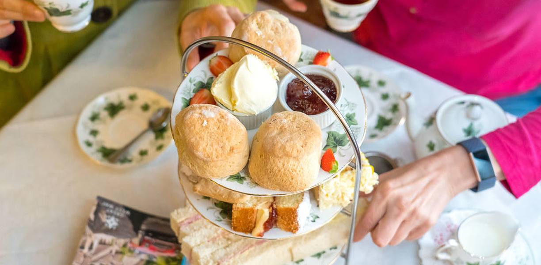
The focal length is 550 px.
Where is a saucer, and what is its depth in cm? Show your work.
Pixel: (122, 126)
Endpoints: (76, 134), (170, 105)
Span in pixels = √((170 - 76)² + (134 - 105)²) = 98 px
Real span ≈ 14.6 cm
Distance from the camera = focal length · real span / span in pixels = 550 · 14.6 / 98 = 81.9 cm
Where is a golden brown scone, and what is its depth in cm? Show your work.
Pixel: (286, 152)
Endpoints: (272, 188), (301, 112)
Span in pixels = √((301 - 272)² + (188 - 112)²) = 81 px
Real span ≈ 7.5 cm
Distance from the camera = focal length · real span / span in pixels = 550 · 7.5 / 81 = 50.9 cm
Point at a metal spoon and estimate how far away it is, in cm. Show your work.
Pixel: (152, 125)
Endpoints: (109, 161), (170, 109)
Span in pixels = √((170 - 109)² + (161 - 109)²) = 80 px
Real span ≈ 11.8 cm
Distance from the camera = focal length · real span / span in pixels = 550 · 11.8 / 80 = 81.1 cm
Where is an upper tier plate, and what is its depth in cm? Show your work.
Pixel: (328, 134)
Endpoints: (173, 110), (366, 129)
Span in pixels = √((366 - 173)² + (129 - 110)²) = 194 px
Real span ≈ 19.2 cm
Distance from the camera = focal length · real span / span in pixels = 550 · 19.2 / 194 = 54.4 cm
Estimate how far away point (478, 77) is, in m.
0.925
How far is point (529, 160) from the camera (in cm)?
67.6
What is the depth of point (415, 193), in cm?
65.0
